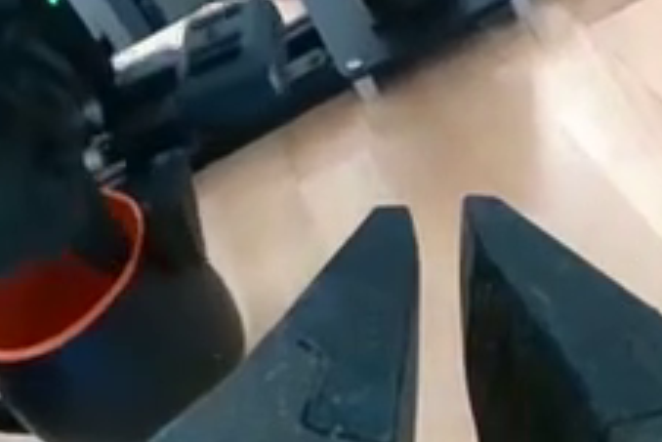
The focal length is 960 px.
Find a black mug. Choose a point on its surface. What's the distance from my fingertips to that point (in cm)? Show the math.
Where the fingertips would meet: at (435, 245), depth ≈ 10.9 cm
Black mug: at (103, 343), depth ≈ 37.3 cm
Forward = object depth − fingertip depth = 37.3 − 10.9 = 26.4 cm
Right of the fingertips ≈ -10.4 cm
Down from the fingertips ≈ 8.4 cm
Distance = √(forward² + right² + down²) = √(26.4² + (-10.4)² + 8.4²) = 29.6 cm
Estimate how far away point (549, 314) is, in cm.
7.6
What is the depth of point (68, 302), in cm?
40.5
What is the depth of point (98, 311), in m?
0.370
